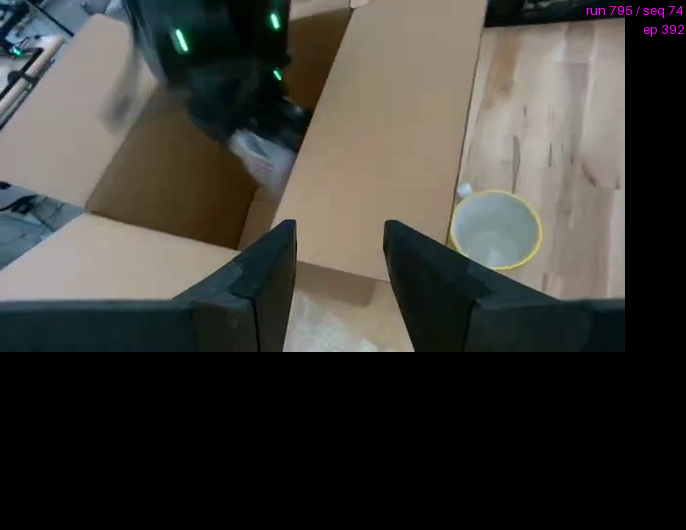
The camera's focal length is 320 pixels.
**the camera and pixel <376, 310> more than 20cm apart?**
Yes

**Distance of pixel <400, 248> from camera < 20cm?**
Yes

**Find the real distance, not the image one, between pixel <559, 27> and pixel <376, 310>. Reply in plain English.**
Looks like 54.7cm.

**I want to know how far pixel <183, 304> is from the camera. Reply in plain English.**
About 3.4cm.

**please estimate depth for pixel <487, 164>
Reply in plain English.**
Roughly 46.6cm.

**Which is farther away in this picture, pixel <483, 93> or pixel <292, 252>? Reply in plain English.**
Pixel <483, 93>, I'd say.

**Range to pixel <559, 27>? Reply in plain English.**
52.2cm.

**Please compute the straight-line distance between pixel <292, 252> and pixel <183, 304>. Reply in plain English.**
~5.7cm

